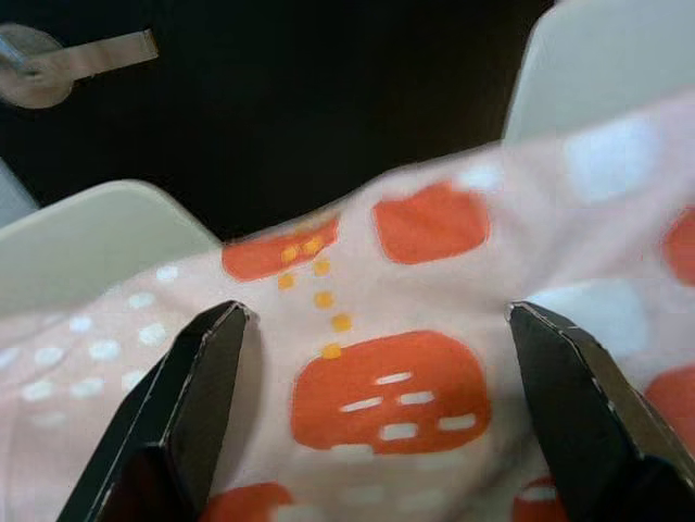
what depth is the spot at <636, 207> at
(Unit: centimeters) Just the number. 10.7
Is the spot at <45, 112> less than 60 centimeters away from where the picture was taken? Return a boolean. True
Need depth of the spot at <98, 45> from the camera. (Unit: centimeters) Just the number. 46.0
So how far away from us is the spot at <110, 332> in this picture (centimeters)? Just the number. 12.3
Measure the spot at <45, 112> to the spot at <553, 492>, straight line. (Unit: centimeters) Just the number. 56.5
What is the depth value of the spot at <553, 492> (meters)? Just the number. 0.094
